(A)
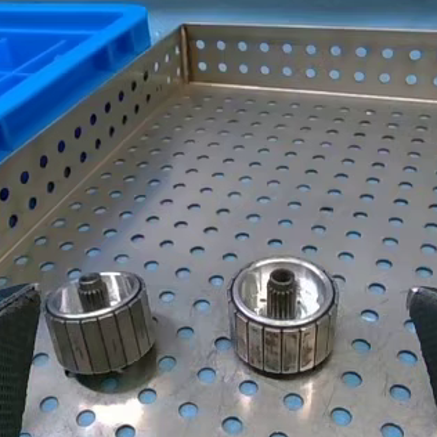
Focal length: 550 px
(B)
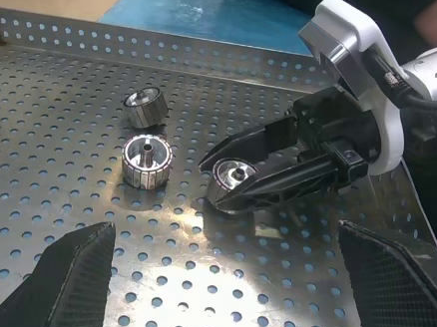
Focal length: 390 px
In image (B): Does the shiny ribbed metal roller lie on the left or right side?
left
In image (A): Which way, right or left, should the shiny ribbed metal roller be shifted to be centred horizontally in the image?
right
